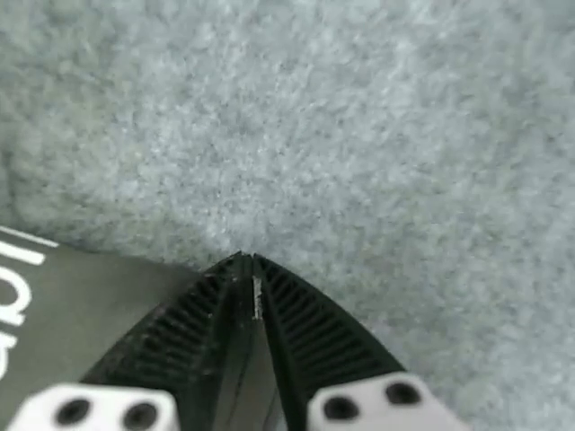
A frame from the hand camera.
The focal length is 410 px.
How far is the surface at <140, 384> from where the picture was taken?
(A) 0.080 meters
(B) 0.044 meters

(A)

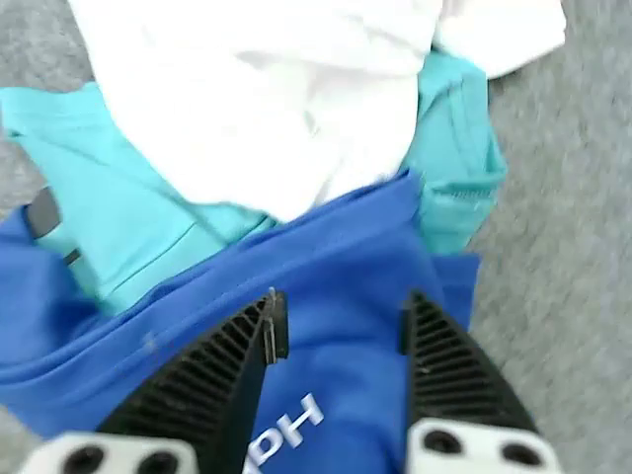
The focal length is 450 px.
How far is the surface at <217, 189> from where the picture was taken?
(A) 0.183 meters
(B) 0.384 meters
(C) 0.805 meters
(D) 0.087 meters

(A)

